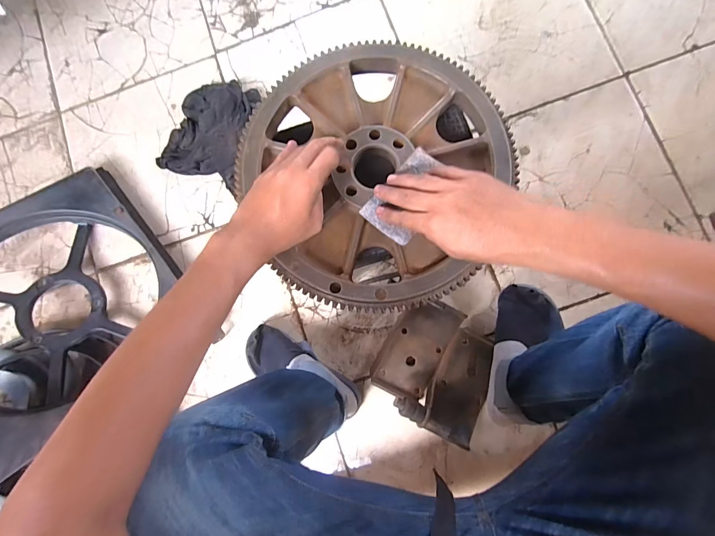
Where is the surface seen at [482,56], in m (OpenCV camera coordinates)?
(0.266, -0.452, 0.747)

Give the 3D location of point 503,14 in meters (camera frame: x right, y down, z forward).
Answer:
(0.314, -0.546, 0.752)

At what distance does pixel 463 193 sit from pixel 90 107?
94.9 centimetres

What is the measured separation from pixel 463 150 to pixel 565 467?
13.99 inches

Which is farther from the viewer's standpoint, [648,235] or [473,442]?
[473,442]

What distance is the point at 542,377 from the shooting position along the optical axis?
1.568ft

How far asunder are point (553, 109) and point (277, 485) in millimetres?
819

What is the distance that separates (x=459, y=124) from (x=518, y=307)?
0.364 meters

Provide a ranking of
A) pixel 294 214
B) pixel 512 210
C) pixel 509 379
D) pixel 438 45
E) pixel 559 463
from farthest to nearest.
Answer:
pixel 438 45 → pixel 509 379 → pixel 559 463 → pixel 294 214 → pixel 512 210

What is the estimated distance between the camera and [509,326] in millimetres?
642

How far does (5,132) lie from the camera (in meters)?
0.848

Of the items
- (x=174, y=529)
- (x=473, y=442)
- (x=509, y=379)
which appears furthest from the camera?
(x=473, y=442)

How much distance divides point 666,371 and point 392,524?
29.1cm

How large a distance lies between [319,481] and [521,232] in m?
0.300

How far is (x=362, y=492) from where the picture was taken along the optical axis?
0.370 meters

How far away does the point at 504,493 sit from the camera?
1.313ft

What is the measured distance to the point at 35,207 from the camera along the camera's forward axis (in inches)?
28.36

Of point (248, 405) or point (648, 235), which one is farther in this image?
point (248, 405)

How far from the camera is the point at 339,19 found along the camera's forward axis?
2.601ft

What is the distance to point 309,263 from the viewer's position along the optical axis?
1.259 feet

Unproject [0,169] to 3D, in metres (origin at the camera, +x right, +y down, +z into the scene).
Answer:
(-0.849, -0.235, 0.830)

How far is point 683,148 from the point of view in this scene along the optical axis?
696mm

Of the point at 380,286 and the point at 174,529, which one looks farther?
the point at 380,286
